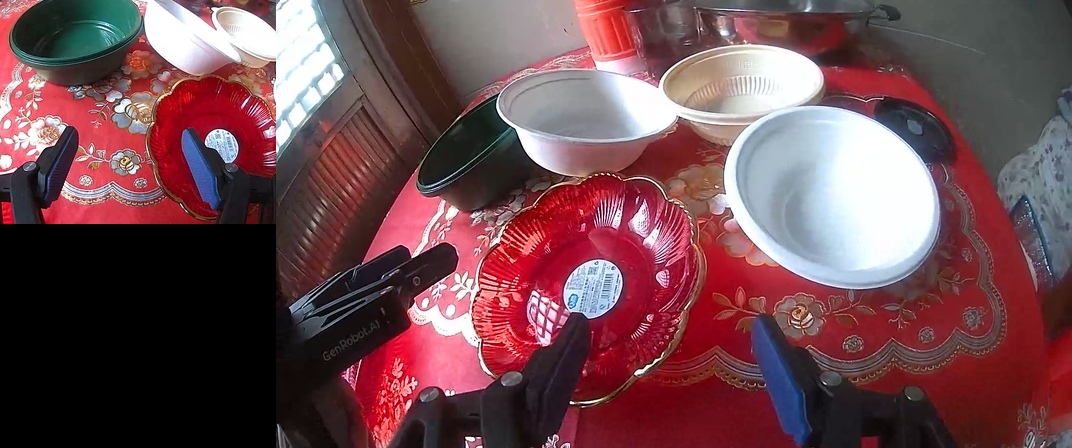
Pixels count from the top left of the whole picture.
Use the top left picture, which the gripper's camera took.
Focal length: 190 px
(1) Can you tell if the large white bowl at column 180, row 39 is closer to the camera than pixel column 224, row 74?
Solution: Yep.
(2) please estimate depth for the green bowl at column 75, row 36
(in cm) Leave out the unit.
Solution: 26.4
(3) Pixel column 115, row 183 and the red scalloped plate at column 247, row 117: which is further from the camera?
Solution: red scalloped plate at column 247, row 117
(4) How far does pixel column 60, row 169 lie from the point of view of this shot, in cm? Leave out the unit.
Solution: 8.4
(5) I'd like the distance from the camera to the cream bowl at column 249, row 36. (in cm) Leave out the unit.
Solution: 30.8
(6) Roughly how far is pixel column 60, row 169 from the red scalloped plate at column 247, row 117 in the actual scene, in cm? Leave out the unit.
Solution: 20.8
